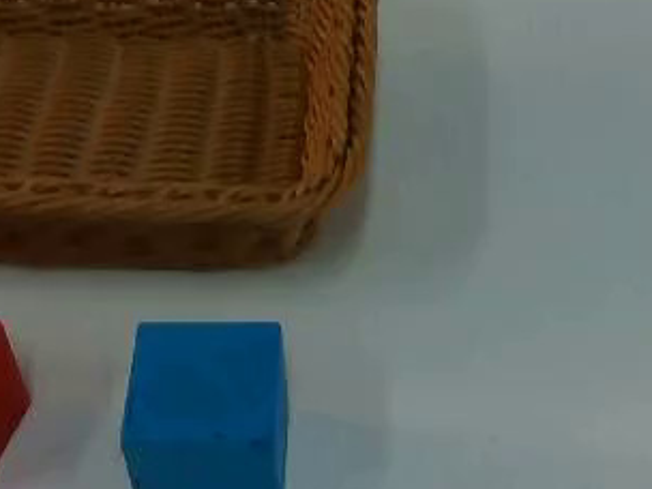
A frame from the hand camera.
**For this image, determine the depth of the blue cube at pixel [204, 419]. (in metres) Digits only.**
0.417

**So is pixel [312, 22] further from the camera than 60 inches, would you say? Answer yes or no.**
No.

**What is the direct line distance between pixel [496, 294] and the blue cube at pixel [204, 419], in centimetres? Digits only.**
15.0

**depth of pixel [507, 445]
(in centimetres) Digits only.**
46.5

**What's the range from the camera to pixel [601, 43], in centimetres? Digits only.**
62.5

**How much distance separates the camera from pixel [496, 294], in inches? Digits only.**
20.3

